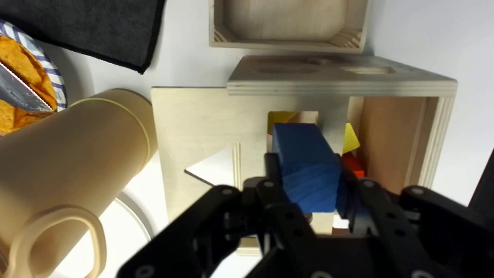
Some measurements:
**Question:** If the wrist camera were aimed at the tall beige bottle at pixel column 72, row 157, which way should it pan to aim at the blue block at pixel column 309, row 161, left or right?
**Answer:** right

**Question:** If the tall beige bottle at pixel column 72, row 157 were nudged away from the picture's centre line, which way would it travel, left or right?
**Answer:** left

